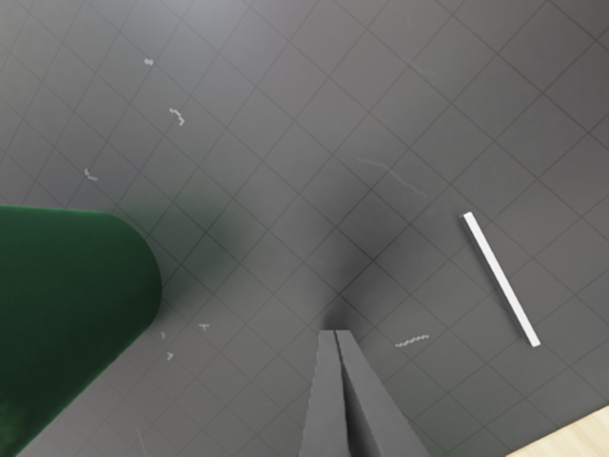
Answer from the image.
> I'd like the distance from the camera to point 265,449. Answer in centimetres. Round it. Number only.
11
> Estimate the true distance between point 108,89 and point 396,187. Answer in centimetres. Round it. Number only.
11
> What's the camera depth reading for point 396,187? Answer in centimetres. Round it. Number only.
8
